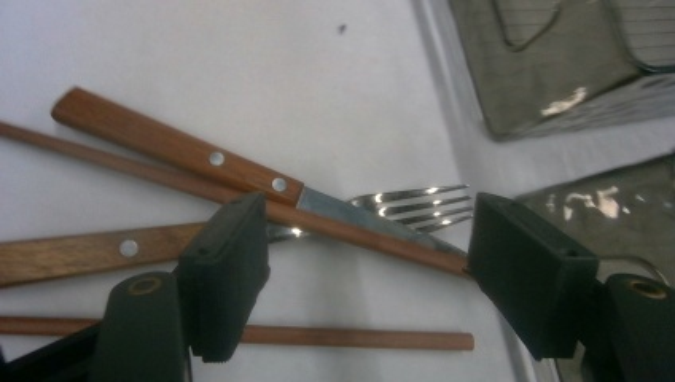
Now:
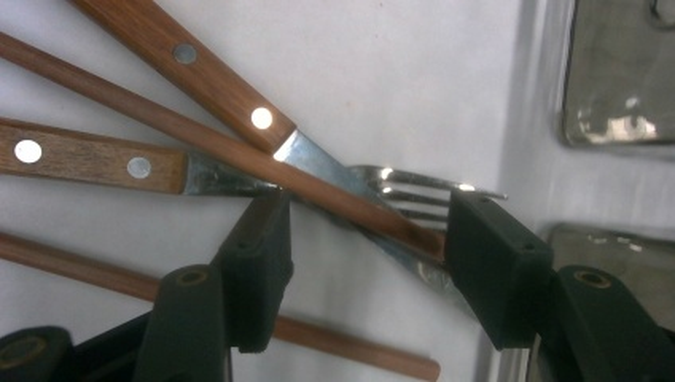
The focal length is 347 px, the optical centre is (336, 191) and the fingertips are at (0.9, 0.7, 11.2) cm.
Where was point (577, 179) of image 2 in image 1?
[516, 162]
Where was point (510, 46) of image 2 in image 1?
[431, 88]
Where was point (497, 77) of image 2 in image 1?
[430, 110]
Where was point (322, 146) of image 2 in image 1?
[326, 192]
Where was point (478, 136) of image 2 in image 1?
[433, 152]
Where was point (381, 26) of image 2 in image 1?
[339, 100]
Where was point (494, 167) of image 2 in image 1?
[453, 171]
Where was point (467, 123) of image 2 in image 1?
[421, 146]
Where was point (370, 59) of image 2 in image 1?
[339, 124]
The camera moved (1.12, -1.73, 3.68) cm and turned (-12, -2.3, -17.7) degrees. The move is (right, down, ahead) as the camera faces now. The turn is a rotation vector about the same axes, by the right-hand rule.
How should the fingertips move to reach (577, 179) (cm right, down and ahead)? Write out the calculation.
Match in image 1: (516, 162)
Lens distortion: small
Corrected for the turn = (516, 162) rotated by (12, 2.3, 17.7) degrees = (550, 148)
Shift in y = 148 - 179 = -31 px
Pixels from centre = 148 - 191 = -43 px
Depth = (focal length * move down - pixels from centre * move ahead) / shift = (347 * (-1.73) - (-43) * 3.68) / (-31) = (-600.31 - (-158.24)) / (-31) = -442.07 / (-31) = 14.3 cm
Right of the camera = (x - centre x) * depth / focal length = (577 - 336) * 14.3 / 347 = 9.9 cm
Down from the camera = (y - centre y) * depth / focal length = (179 - 191) * 14.3 / 347 = -0.5 cm
From the fingertips = (right, down, depth) - fingertips = (9.9, -0.5, 14.3) - (0.9, 0.7, 11.2) = (9.0, -1.2, 3.1) cm
Between the fingers? no
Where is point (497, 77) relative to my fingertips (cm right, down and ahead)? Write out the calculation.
Match in image 1: (430, 110)
Lens distortion: small, but the parallax is too slight for a reliable depth
Depth by eye ≈ 13.3 cm
Right of the camera = (x - centre x) * depth / focal length = (497 - 336) * 13.3 / 347 = 6.2 cm
Down from the camera = (y - centre y) * depth / focal length = (77 - 191) * 13.3 / 347 = -4.4 cm
From the fingertips = (right, down, depth) - fingertips = (6.2, -4.4, 13.3) - (0.9, 0.7, 11.2) = (5.3, -5.1, 2.1) cm
Between the fingers? no
